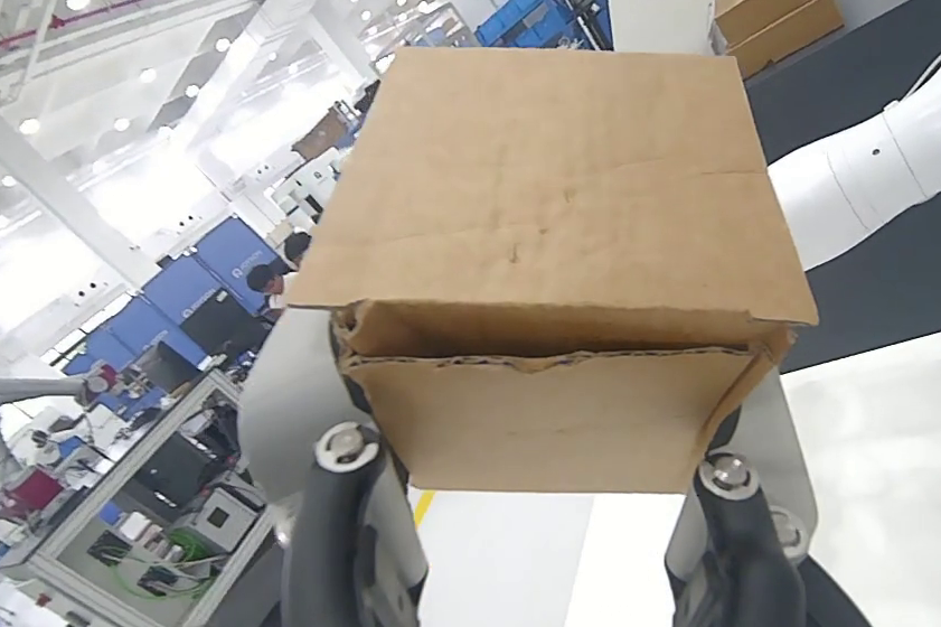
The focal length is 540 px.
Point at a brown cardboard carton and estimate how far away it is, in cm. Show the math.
Location: (555, 265)
Edges: (303, 265), (804, 275)
Apparent span = sqrt((804 - 303)**2 + (275 - 265)**2) = 501 px
Real span ~ 8.2 cm
Distance = focal length * real span / apparent span = 540 * 8.2 / 501 = 8.8 cm
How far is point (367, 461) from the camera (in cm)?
8.2
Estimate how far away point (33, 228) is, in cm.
599.2
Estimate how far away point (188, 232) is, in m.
6.825
